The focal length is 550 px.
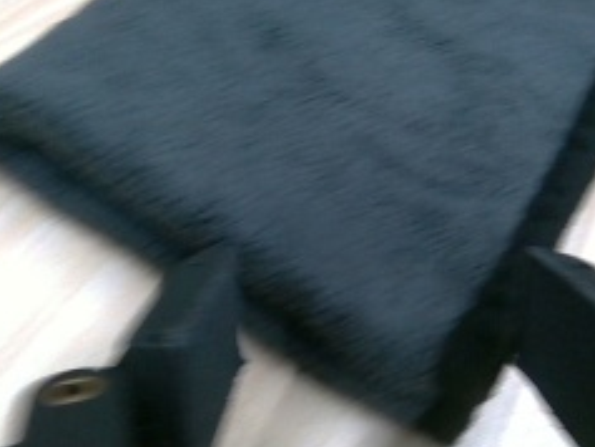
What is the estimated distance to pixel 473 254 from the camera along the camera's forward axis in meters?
0.135

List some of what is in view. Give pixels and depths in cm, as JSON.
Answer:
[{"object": "cloth", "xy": [330, 114], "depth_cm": 15.9}]

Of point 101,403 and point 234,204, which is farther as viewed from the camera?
point 234,204

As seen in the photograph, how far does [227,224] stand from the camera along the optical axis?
137 millimetres

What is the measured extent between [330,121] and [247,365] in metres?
0.073

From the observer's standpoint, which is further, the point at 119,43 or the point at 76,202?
the point at 119,43

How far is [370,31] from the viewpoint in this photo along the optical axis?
0.180 meters

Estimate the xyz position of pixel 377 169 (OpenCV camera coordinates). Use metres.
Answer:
(0.022, -0.015, 0.149)

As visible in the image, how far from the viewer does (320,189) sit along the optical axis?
5.71 inches

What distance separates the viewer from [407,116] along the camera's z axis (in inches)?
6.32

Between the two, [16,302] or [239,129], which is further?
[239,129]

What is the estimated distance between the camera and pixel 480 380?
4.65 inches

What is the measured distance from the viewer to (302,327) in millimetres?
127

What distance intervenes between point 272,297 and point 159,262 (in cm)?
3.1

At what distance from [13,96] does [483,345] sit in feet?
0.443

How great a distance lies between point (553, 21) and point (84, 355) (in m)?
0.186

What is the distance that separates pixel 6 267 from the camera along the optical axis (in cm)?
13.7

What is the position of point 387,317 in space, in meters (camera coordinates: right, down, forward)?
(0.021, 0.022, 0.123)
